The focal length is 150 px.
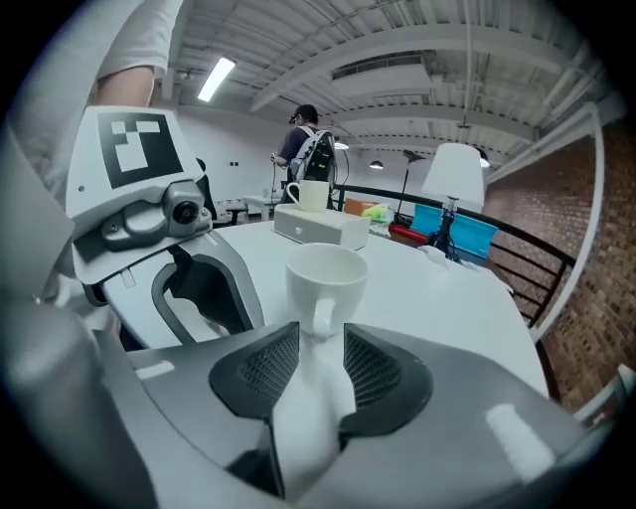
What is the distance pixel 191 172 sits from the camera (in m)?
0.082

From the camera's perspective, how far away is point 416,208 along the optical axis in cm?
66.5

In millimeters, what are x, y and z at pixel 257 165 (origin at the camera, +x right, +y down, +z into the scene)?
(-1597, -2226, 3395)

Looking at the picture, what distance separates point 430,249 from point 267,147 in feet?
14.513

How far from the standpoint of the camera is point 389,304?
20.4 cm

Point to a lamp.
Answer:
(456,180)

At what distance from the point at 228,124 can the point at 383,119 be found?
11.676 feet

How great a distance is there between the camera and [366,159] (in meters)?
5.143

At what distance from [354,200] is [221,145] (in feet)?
12.134

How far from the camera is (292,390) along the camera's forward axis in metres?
0.095

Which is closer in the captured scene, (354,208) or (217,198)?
(354,208)

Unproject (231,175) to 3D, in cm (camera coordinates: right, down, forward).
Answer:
(-210.4, -181.2, 302.8)

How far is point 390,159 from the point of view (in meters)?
4.675

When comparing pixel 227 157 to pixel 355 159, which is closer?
pixel 227 157

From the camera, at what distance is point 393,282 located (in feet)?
0.848

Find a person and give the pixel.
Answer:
(309, 150)

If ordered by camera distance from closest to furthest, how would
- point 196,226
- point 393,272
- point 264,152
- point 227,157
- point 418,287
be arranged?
point 196,226 < point 418,287 < point 393,272 < point 227,157 < point 264,152

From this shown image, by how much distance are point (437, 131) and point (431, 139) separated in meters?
0.511

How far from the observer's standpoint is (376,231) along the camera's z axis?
2.051 ft
